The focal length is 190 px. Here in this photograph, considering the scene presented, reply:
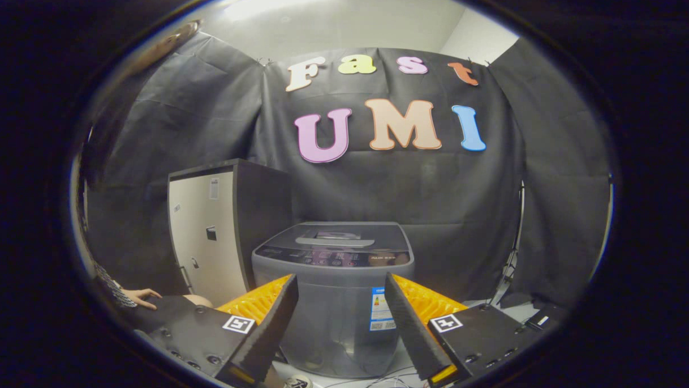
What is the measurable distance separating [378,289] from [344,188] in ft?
1.900

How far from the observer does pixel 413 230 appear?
76.4cm

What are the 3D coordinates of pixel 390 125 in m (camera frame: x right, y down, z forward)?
(0.199, -0.349, 0.752)

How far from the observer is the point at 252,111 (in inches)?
33.91

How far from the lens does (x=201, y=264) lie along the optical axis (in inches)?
15.11

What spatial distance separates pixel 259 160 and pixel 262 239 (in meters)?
0.600

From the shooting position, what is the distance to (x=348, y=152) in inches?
32.15

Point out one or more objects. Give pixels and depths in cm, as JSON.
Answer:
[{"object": "washing machine", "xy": [333, 299], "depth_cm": 32.2}, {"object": "tall cabinet", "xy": [209, 233], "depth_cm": 37.8}]

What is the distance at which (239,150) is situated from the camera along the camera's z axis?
846mm

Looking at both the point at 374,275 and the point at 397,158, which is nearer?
the point at 374,275

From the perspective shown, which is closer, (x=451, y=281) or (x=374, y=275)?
(x=374, y=275)

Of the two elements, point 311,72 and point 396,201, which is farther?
point 311,72

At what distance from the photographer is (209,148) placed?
0.694 metres

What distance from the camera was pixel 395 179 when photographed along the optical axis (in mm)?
782

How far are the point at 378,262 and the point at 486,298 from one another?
3.301 feet

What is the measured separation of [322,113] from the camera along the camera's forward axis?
83.5cm

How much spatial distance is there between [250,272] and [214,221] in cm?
17.1

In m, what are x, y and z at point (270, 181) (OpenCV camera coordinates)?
(-0.221, -0.045, 0.520)
